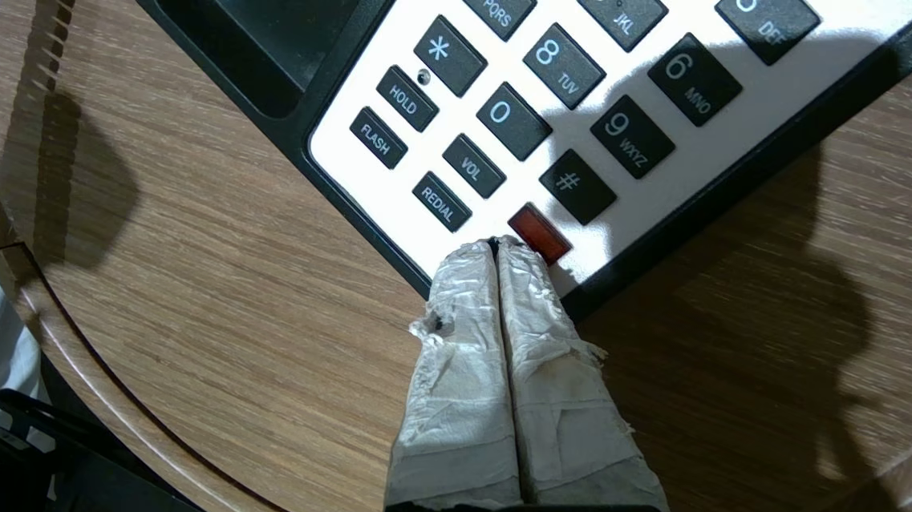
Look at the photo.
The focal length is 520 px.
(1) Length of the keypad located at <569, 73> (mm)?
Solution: 14 millimeters
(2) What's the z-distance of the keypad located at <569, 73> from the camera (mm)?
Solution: 101 millimeters
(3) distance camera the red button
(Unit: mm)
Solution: 116 millimeters
